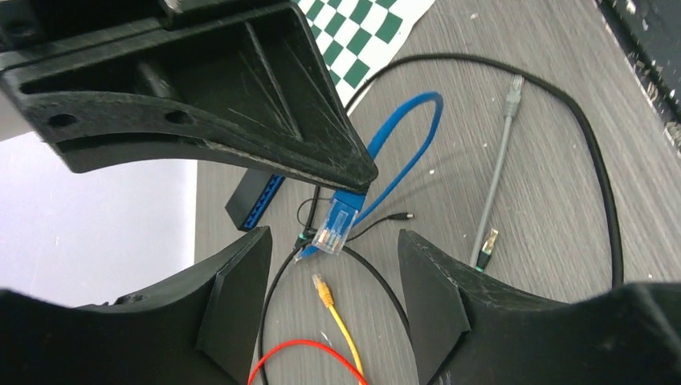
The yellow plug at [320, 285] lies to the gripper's left.
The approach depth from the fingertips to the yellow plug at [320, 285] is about 4.4 inches.
